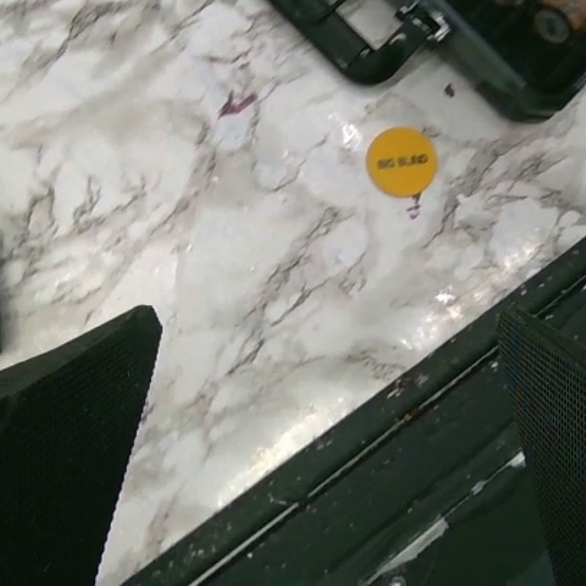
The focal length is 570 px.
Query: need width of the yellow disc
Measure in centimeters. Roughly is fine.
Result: 5
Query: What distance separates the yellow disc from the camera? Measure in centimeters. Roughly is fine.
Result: 38
